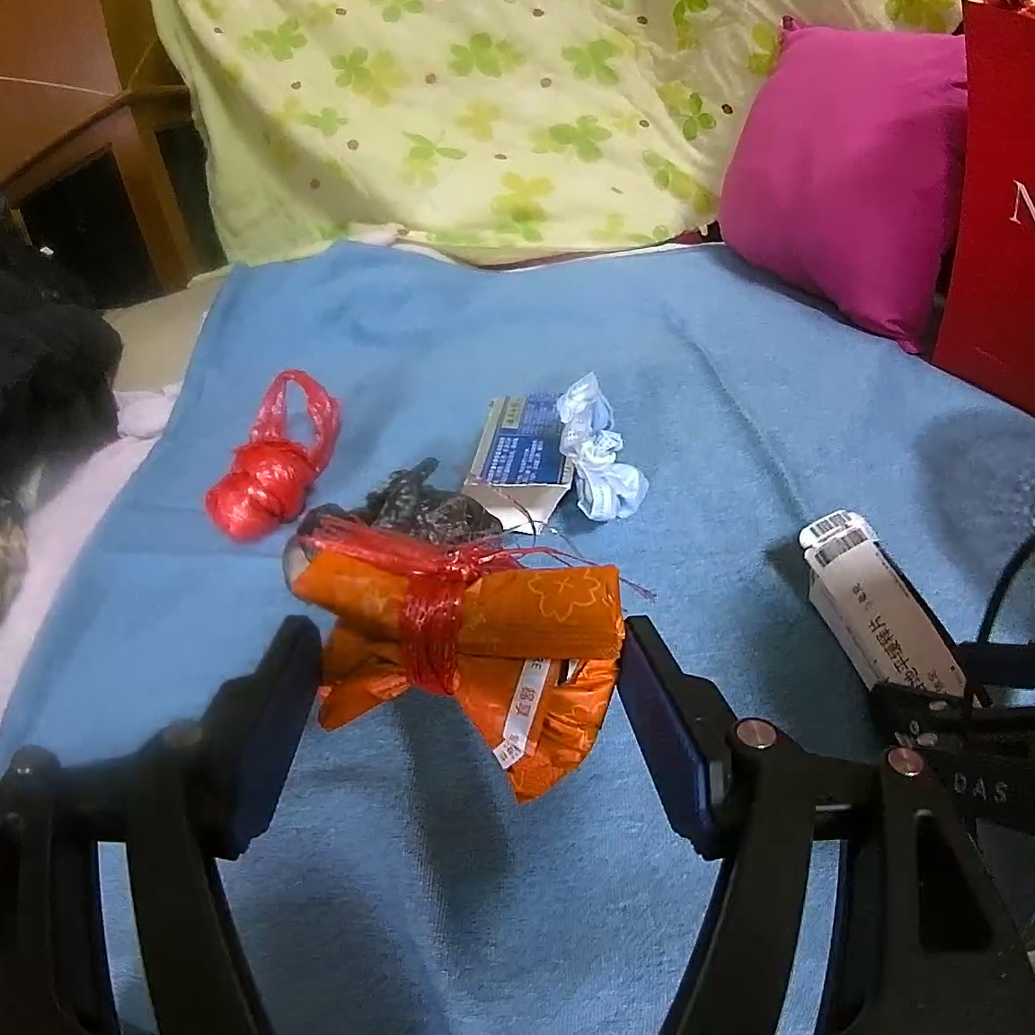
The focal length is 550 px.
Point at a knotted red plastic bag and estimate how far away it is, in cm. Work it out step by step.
Pixel: (271, 470)
Endpoints: (245, 442), (315, 483)
Size in pixels = sqrt((315 - 245)^2 + (483 - 442)^2) = 81 px
Real size ≈ 5.4 cm
Depth = focal length * real size / size in pixels = 550 * 5.4 / 81 = 36.7 cm
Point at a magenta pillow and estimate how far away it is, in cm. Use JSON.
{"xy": [842, 182], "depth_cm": 36.6}
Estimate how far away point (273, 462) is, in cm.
34.0
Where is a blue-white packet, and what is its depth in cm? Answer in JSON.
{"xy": [518, 452], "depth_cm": 30.9}
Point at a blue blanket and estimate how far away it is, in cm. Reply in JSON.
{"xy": [734, 371], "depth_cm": 38.0}
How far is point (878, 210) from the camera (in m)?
0.343
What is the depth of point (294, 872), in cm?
18.0
